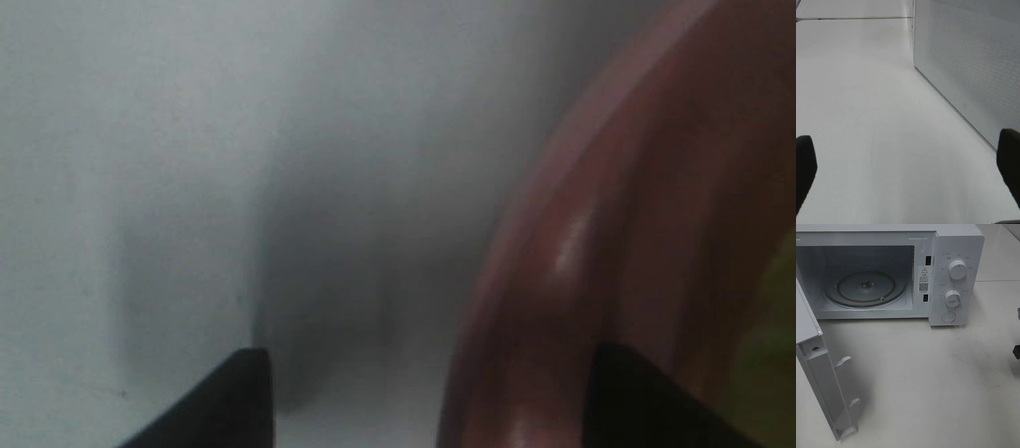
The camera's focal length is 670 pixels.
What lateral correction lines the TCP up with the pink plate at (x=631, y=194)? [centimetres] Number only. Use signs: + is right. 3.1
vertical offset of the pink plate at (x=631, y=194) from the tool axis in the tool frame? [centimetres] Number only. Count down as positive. -3.9
